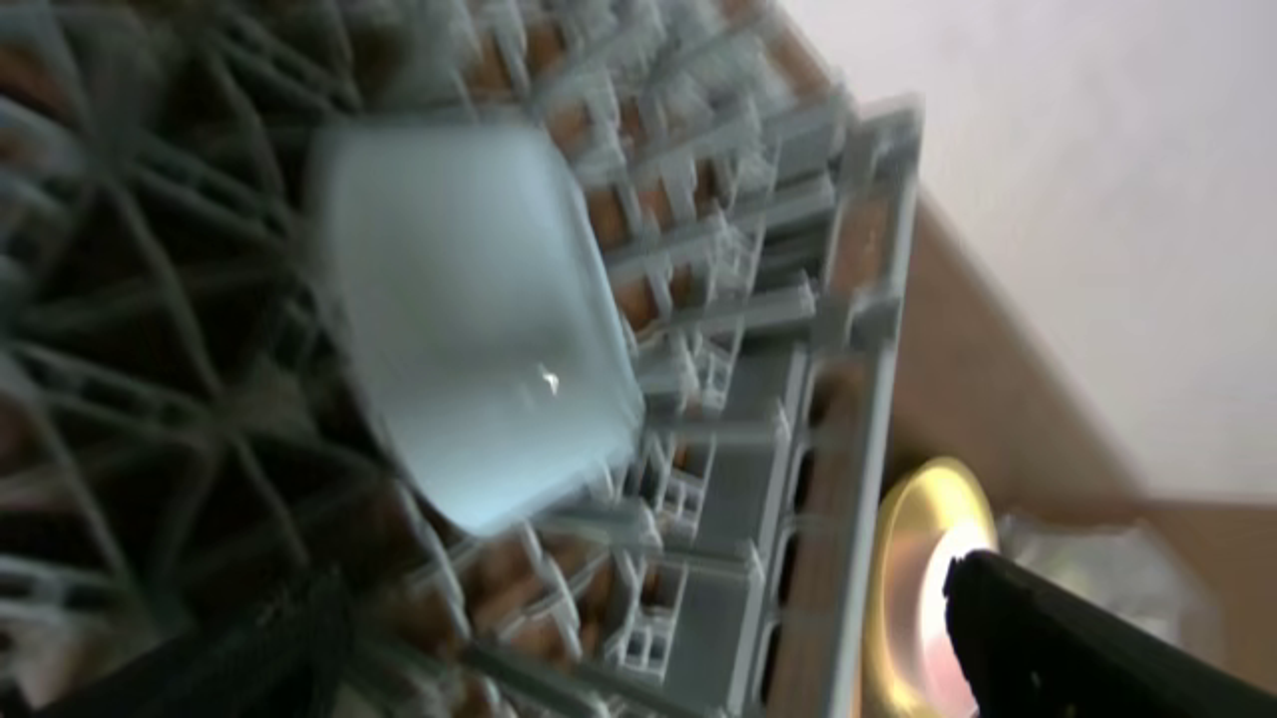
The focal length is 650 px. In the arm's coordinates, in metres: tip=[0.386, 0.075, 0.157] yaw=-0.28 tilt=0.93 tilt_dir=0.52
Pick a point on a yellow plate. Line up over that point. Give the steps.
Yellow plate: pixel (938, 501)
Where the gripper would land: (313, 517)
Gap right in the image: about 0.421 m
Gap up in the image: about -0.010 m (as if seen from straight overhead; perspective puts the point's pixel above the landing spot)
Image right, in the arm's axes = (cos(yaw), sin(yaw)) = (cos(-0.28), sin(-0.28)) = (0.961, -0.276)
Image up, in the arm's axes = (-sin(yaw), cos(yaw)) = (0.276, 0.961)
Move = gap right * image right + gap up * image up = 0.421 * (0.961, -0.276) + (-0.010) * (0.276, 0.961) = (0.402, -0.126) m
New position = tip + move = (0.386, 0.075) + (0.402, -0.126) = (0.788, -0.051) m
Length of the move = sqrt(0.402^2 + (-0.126)^2) = 0.421 m
Lined up before the move (within 0.02 m)? 0.421 >= 0.02, so no
